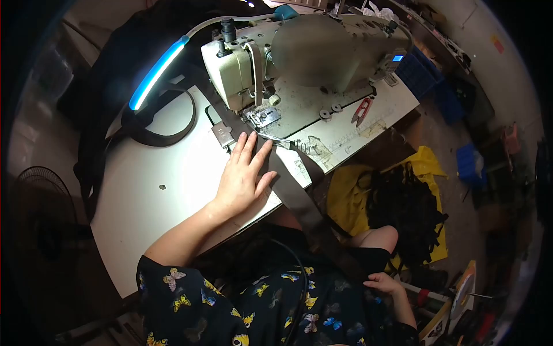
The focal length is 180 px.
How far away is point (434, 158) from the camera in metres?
1.263

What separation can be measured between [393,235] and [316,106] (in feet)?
1.951

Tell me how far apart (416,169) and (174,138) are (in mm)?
1688

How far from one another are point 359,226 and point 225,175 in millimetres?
1019

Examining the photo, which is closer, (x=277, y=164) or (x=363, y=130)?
(x=277, y=164)

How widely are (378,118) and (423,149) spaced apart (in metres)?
1.350

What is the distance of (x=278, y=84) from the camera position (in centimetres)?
41.6

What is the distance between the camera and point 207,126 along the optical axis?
0.386 metres

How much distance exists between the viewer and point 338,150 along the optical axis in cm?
40.2

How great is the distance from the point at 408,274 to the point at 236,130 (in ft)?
5.308

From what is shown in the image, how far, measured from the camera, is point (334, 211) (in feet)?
3.637

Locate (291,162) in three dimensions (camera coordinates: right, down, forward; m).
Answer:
(0.027, -0.042, 0.385)

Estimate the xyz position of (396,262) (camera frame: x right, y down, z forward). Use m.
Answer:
(0.912, 0.625, 1.047)

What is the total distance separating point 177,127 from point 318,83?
0.397 m

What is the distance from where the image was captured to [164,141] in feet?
1.118

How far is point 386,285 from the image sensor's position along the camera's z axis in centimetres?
41.3

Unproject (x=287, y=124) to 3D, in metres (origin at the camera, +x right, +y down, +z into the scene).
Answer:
(0.022, -0.132, 0.403)

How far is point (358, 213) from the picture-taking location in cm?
110.3

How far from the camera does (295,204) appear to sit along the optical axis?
0.360m
